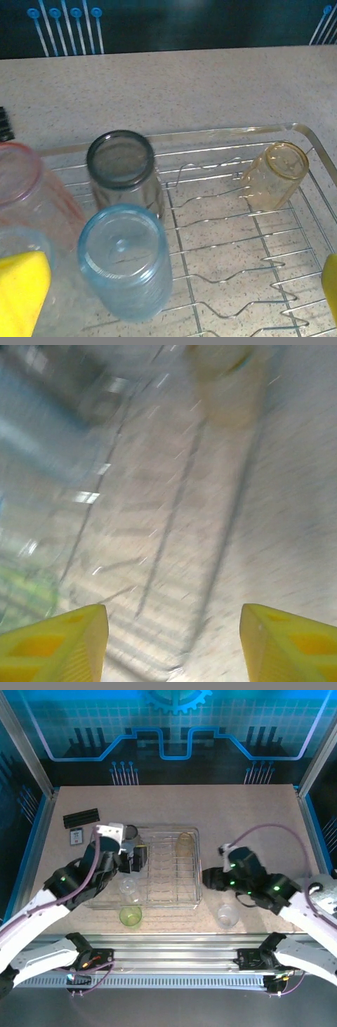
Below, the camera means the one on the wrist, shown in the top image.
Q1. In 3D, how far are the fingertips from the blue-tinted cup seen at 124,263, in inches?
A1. around 4.5 inches

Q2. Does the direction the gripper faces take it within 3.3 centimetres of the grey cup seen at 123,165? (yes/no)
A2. no

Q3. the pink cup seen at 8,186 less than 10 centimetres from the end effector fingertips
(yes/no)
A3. no

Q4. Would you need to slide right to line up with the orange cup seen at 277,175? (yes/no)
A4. yes

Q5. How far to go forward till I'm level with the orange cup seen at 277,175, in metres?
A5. around 0.216 metres

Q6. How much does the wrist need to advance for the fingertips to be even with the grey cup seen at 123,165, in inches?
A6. around 5.6 inches

